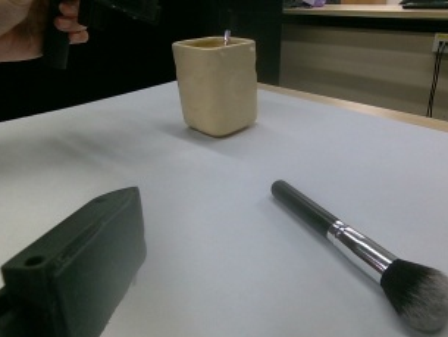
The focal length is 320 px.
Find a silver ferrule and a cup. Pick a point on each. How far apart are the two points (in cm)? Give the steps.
Silver ferrule: at (367, 255), depth ≈ 20.3 cm
Cup: at (215, 64), depth ≈ 35.7 cm
Offset across the image ≈ 21.4 cm
Depth offset = 35.7 - 20.3 = 15.4 cm
Distance = √(offset across the image² + depth offset²) = √(21.4² + 15.4²) = 26.4 cm
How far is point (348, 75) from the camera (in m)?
1.549
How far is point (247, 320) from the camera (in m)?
0.182
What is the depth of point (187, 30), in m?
0.990
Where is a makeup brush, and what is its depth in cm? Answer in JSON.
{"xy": [420, 290], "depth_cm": 16.8}
